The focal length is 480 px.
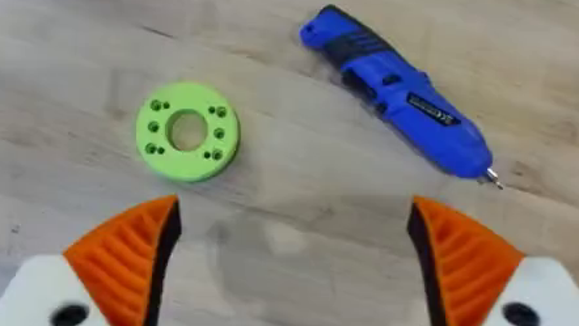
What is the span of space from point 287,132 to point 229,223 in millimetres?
99

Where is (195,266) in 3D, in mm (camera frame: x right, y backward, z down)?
(-85, -429, 94)

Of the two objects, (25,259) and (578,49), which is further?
(578,49)

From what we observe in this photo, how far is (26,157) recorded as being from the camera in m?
0.428

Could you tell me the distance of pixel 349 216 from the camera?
445mm

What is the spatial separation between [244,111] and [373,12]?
0.158m

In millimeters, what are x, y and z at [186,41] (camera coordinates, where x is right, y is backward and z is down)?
(-96, -451, -114)

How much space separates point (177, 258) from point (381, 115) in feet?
0.753

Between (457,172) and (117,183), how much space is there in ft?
1.006

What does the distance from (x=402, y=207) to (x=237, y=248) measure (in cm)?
15.8

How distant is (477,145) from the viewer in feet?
1.370

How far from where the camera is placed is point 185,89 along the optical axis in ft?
1.398

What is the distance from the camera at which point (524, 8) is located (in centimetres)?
47.9

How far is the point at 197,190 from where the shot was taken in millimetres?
437

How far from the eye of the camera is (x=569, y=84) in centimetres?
47.4

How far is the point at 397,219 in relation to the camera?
44.8 centimetres

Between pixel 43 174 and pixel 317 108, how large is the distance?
256mm

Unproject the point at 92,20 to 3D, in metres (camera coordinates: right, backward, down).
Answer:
(-0.183, -0.446, -0.132)

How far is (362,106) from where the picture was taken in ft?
1.498
